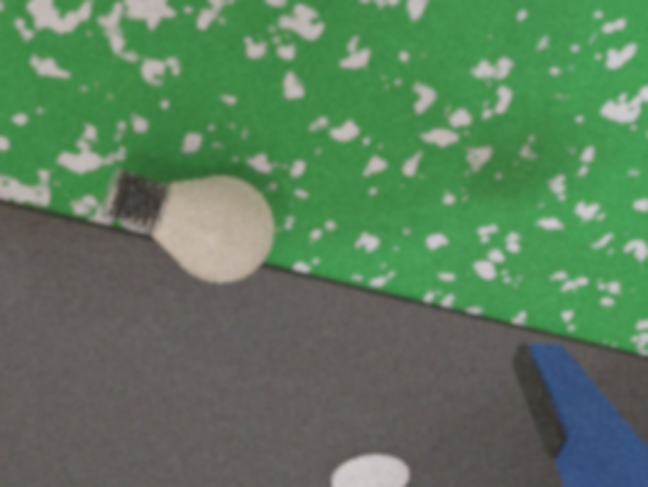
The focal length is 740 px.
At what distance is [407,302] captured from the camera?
0.665ft

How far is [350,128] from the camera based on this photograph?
0.554 ft

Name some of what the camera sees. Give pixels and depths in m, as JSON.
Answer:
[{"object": "coin", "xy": [370, 475], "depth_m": 0.249}, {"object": "bulb", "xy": [196, 221], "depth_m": 0.155}]

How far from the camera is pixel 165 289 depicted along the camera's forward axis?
0.620 ft

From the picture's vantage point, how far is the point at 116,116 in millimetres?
159

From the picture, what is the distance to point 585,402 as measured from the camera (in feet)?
0.452

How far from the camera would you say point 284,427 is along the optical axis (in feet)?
0.757

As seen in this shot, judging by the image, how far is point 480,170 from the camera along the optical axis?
0.181 metres

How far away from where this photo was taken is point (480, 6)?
0.508ft
